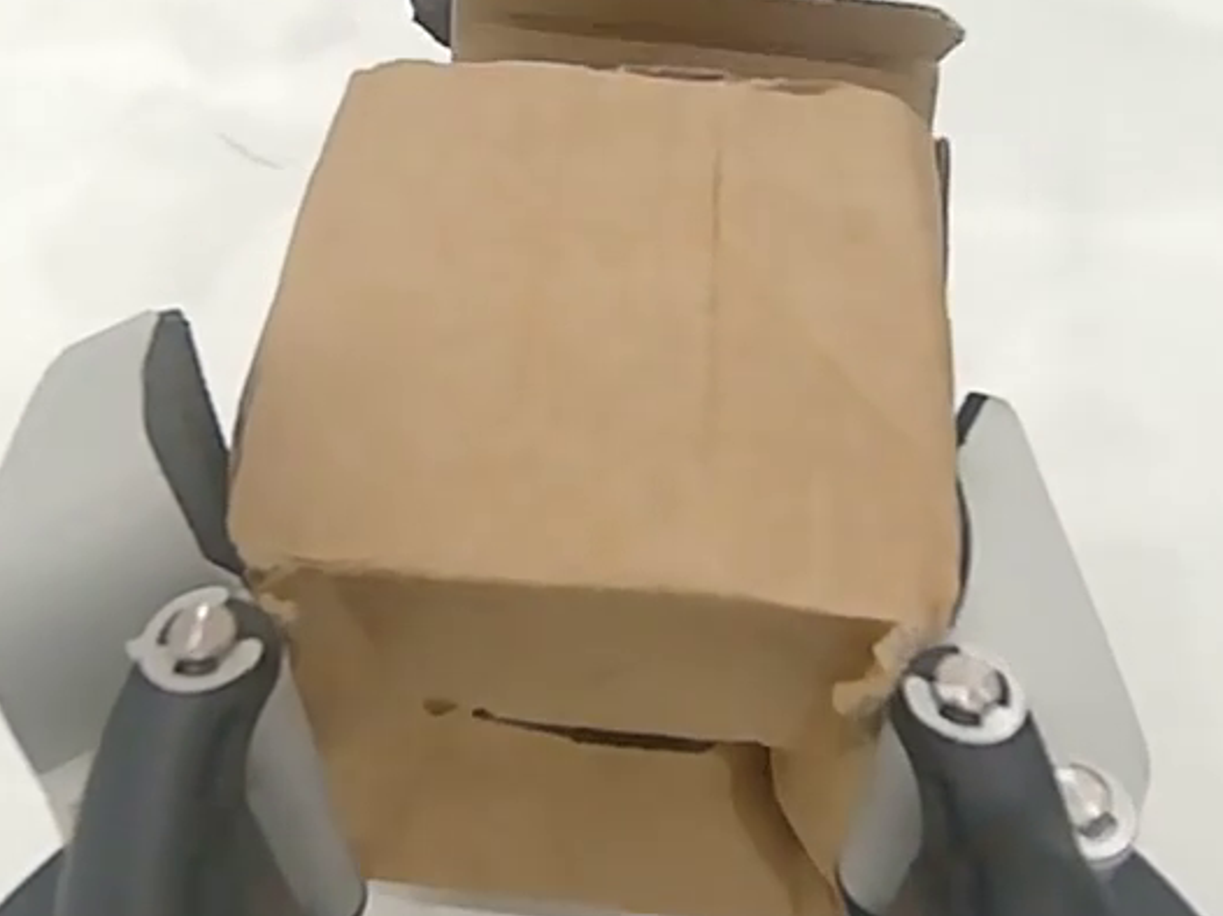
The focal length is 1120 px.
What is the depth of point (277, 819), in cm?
8.6
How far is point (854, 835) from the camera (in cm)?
9.3
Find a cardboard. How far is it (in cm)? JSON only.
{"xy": [601, 431], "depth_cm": 10.2}
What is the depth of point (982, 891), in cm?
7.6
